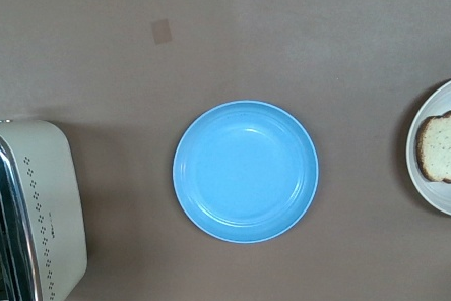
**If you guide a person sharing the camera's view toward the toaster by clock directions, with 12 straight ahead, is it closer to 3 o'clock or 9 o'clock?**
9 o'clock.

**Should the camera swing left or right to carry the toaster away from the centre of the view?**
Right.

